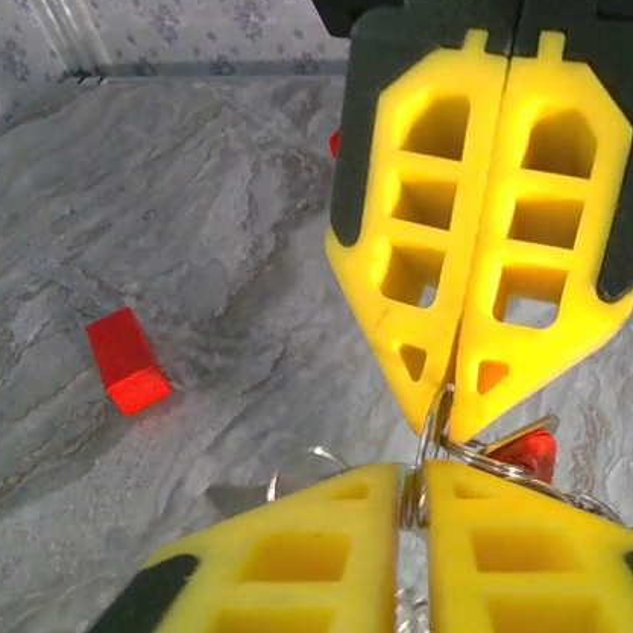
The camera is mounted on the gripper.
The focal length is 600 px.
Would you say the red block at <134, 380> is wider than 6 centimetres?
(A) Yes
(B) No
Answer:
B
I'd like the distance from the camera to the red block at <134, 380>.
(A) 19.2 centimetres
(B) 34.5 centimetres
(C) 6.0 centimetres
(D) 10.7 centimetres
Answer:
B
